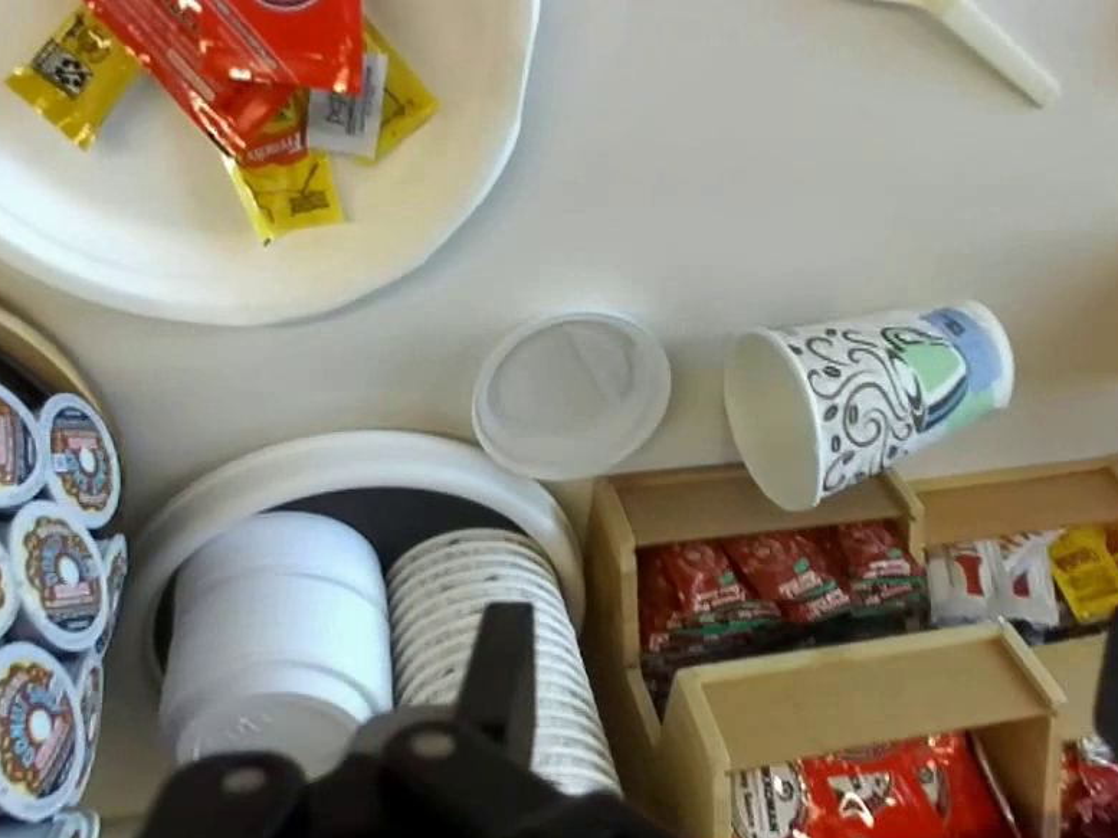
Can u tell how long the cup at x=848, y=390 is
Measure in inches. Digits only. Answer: 5.4
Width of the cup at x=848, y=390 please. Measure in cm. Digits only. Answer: 7.1
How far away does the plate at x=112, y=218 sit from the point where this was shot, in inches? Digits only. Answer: 14.9
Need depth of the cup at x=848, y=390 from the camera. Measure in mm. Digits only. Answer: 463
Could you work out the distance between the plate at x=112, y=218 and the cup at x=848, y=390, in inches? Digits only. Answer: 11.8
